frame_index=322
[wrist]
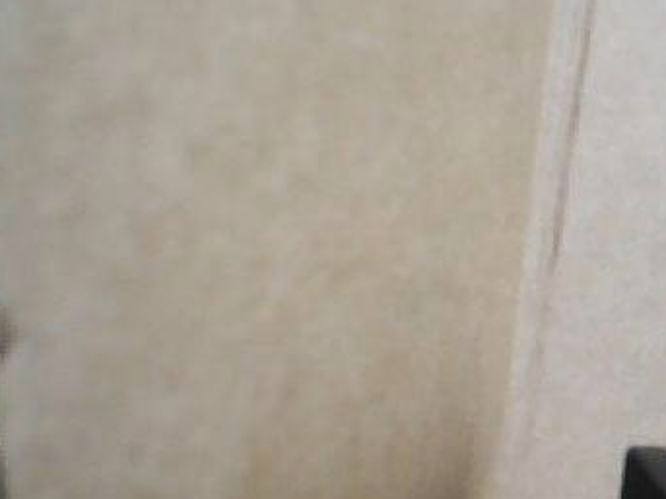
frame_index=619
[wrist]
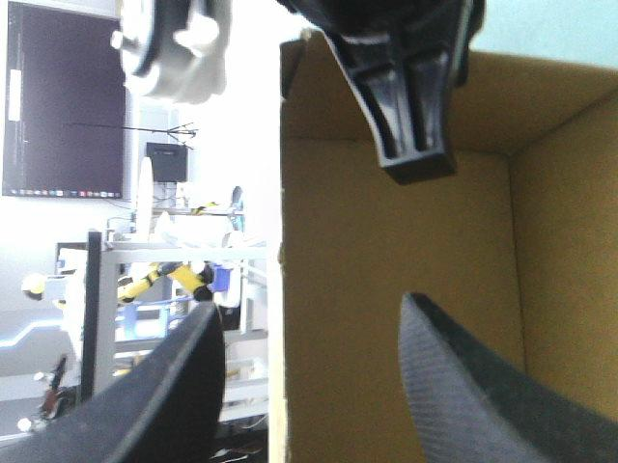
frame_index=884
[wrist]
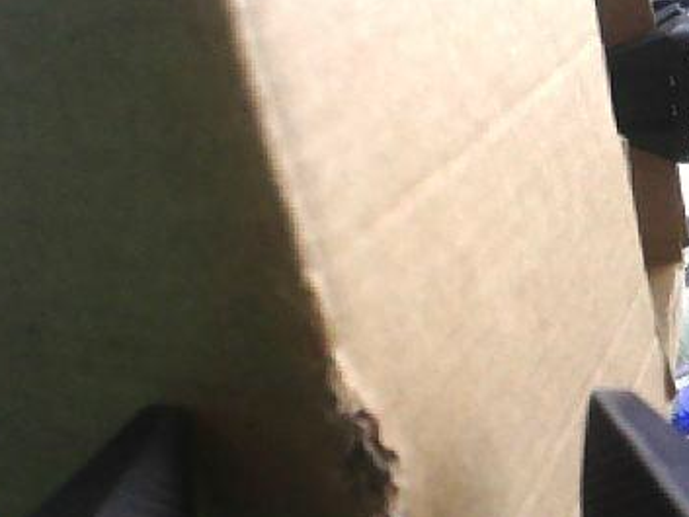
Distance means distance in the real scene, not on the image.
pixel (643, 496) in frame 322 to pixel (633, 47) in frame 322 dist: 0.082 m
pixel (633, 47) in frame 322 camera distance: 0.157 m
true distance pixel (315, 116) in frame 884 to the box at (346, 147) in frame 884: 0.007 m
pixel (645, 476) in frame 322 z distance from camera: 0.104 m
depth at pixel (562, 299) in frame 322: 0.165 m
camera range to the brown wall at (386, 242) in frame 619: 0.300 m
